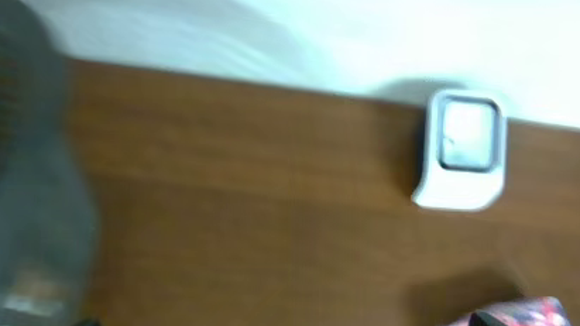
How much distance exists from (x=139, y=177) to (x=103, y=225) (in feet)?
0.220

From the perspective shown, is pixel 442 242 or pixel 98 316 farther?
pixel 442 242

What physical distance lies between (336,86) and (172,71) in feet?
0.699

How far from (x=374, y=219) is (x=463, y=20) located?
23.9 centimetres

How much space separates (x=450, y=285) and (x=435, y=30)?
28.7cm

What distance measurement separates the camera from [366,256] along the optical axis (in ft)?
1.735

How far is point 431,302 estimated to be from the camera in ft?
1.691

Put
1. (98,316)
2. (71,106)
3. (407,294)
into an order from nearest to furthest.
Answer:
(98,316), (407,294), (71,106)

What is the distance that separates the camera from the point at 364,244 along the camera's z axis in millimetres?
534

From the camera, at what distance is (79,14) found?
1.707 ft

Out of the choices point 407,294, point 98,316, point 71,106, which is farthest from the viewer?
point 71,106

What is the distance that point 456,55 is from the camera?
520 millimetres

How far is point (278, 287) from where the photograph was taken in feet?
1.652

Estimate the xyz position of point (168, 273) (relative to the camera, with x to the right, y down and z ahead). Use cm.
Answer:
(-13.2, 12.0, 49.6)

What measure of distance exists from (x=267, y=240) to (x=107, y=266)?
175 mm

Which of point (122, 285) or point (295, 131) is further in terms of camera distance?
point (295, 131)

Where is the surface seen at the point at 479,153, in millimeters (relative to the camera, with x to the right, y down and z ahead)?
(215, -11, 520)

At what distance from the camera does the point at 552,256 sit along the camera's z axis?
0.555m

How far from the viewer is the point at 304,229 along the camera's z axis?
1.748ft

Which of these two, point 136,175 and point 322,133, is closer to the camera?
point 136,175

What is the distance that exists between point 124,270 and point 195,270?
0.075 metres

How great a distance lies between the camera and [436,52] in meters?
0.521

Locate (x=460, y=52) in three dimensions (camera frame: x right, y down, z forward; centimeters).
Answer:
(19.2, -12.3, 51.7)
